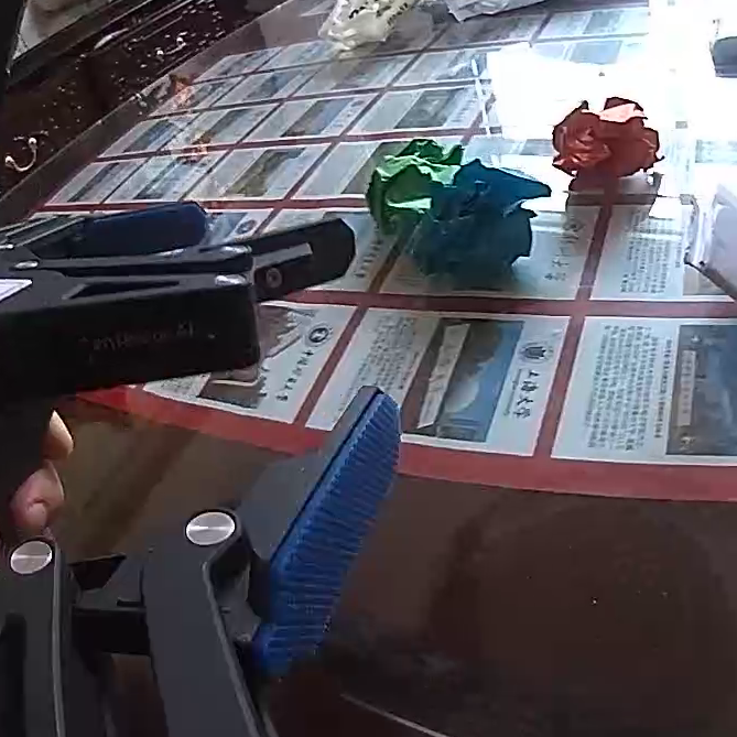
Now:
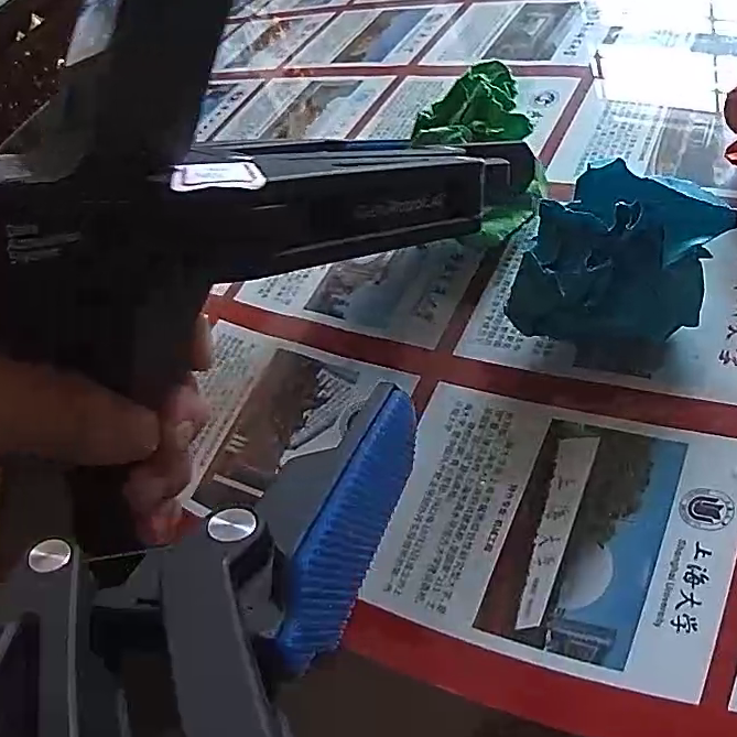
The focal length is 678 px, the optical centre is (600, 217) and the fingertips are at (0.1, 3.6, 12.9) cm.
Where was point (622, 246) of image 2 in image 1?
[478, 205]
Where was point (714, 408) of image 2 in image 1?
[541, 302]
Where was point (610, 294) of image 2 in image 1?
[473, 235]
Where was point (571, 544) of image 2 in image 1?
[452, 379]
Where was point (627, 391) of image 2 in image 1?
[487, 299]
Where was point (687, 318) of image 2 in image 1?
[522, 251]
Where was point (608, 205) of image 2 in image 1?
[470, 183]
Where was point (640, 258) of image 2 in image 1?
[489, 211]
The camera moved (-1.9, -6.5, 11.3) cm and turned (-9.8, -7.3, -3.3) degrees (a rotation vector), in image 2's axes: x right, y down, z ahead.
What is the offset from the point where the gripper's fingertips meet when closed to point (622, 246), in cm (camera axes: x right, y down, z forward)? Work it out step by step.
Same point in image 1: (478, 205)
Lens distortion: small
Without the rotation = (478, 205) rotated by (9.8, 7.3, 3.3) degrees = (569, 84)
Parallax in y = 84 - 246 = -162 px
Pixels from centre = 84 - 217 = -133 px
Depth = (focal length · move down - pixels from centre · move ahead) / parallax = (678 · (-6.5) - (-133) · 11.3) / (-162) = (-4407 - (-1502.9)) / (-162) = -2904.1 / (-162) = 17.9 cm
Right of the camera = (x - centre x) · depth / focal length = (622 - 600) · 17.9 / 678 = 0.6 cm
Down from the camera = (y - centre y) · depth / focal length = (246 - 217) · 17.9 / 678 = 0.8 cm
Offset = (right, down, depth) - fingertips = (0.6, 0.8, 17.9) - (0.1, 3.6, 12.9) = (0.5, -2.8, 5.0) cm
Between the fingers? no
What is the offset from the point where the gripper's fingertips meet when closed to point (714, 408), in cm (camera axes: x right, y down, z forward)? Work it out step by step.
Same point in image 1: (541, 302)
Lens distortion: small
Without the rotation = (541, 302) rotated by (9.8, 7.3, 3.3) degrees = (626, 184)
Parallax in y = 184 - 408 = -224 px
Pixels from centre = 184 - 217 = -33 px
Depth = (focal length · move down - pixels from centre · move ahead) / parallax = (678 · (-6.5) - (-33) · 11.3) / (-224) = (-4407 - (-372.9)) / (-224) = -4034.1 / (-224) = 18.0 cm
Right of the camera ≈ 3.1 cm
Down from the camera ≈ 5.3 cm
Offset = (right, down, depth) - fingertips = (3.1, 5.3, 18.0) - (0.1, 3.6, 12.9) = (3.0, 1.7, 5.1) cm
Between the fingers? no
